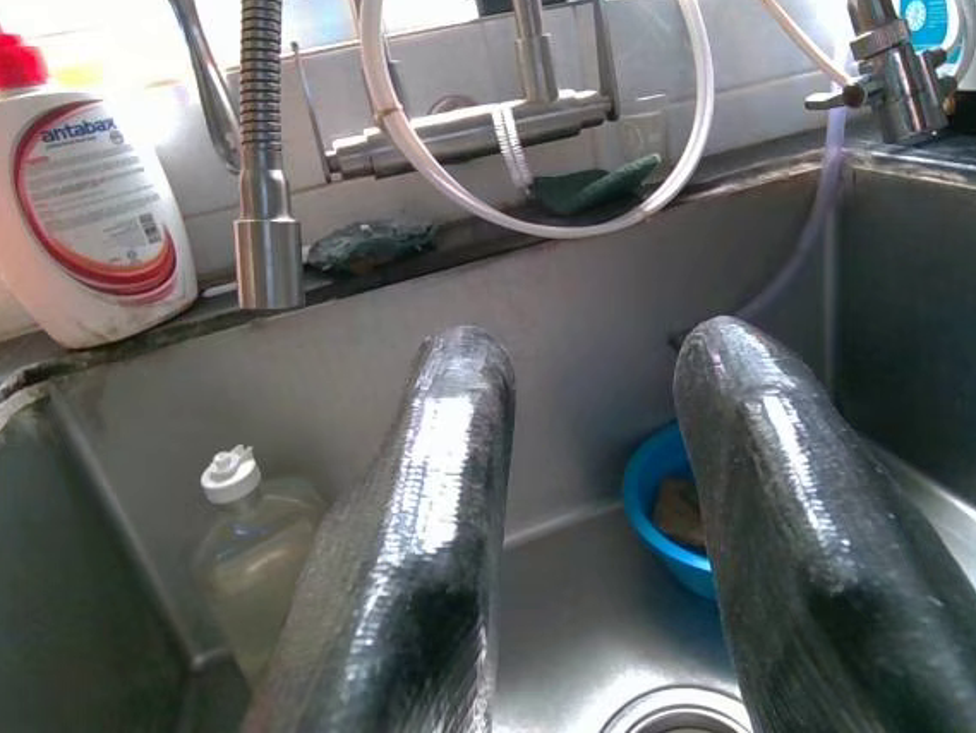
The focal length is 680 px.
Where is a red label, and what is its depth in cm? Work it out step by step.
Position in the image: (90, 201)
Edge pixels: (47, 250), (150, 167)
Apparent span = √((150 − 47)² + (250 − 167)²) = 132 px
True span ≈ 6.7 cm
Depth = focal length × true span ÷ apparent span = 680 × 6.7 ÷ 132 = 34.5 cm
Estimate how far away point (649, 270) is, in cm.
46.0
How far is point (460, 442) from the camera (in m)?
0.07
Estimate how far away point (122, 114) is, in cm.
36.9
